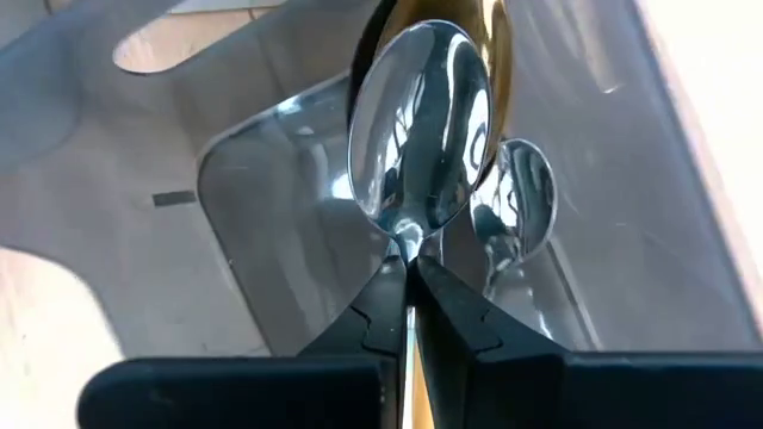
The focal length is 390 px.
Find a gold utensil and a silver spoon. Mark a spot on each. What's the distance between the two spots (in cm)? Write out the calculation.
Gold utensil: at (488, 29), depth: about 10.7 cm
Silver spoon: at (420, 142), depth: about 10.5 cm
Difference in the image plane: about 3.7 cm
Depth difference = 10.7 - 10.5 = 0.2 cm
Total distance = sqrt(difference in the image plane^2 + depth difference^2) = sqrt(3.7^2 + 0.2^2) = 3.7 cm
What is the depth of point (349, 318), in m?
0.070
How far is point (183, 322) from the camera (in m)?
0.173
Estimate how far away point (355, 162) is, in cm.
10.9
